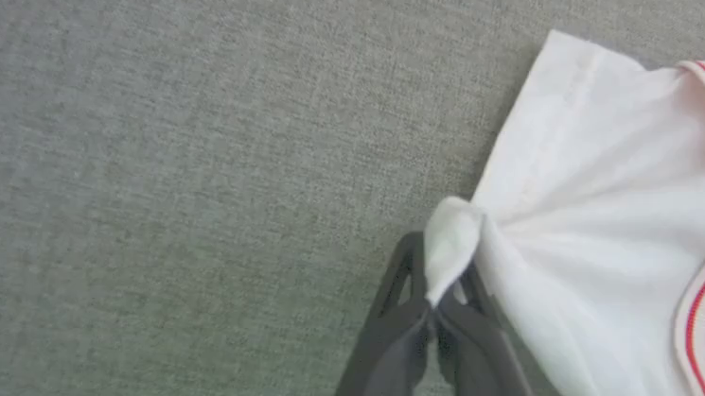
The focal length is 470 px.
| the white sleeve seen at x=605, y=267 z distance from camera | 0.13 m. |
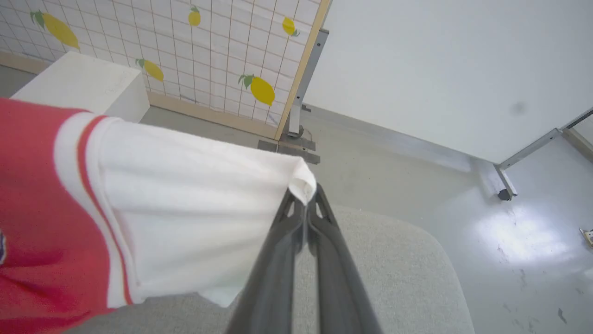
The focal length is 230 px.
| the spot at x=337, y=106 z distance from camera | 0.97 m. |
